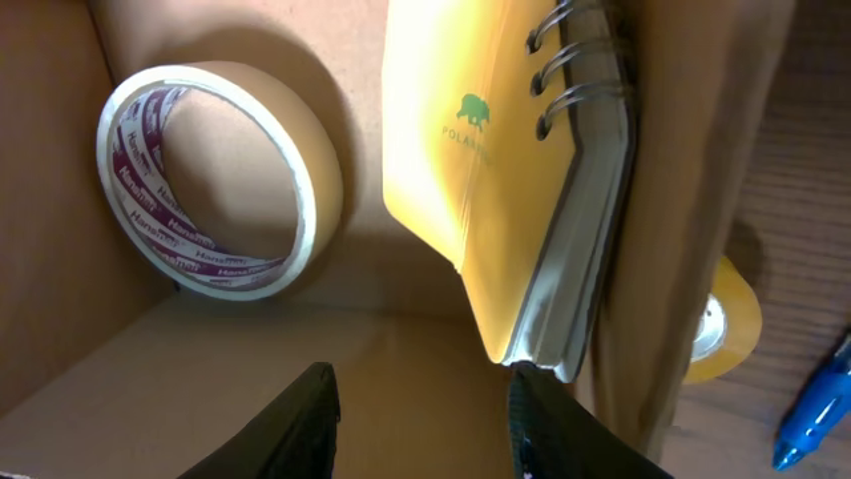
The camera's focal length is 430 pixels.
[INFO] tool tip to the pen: 0.165 meters
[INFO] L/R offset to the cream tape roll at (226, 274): left 0.083 meters
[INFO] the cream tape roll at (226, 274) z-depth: 0.182 meters
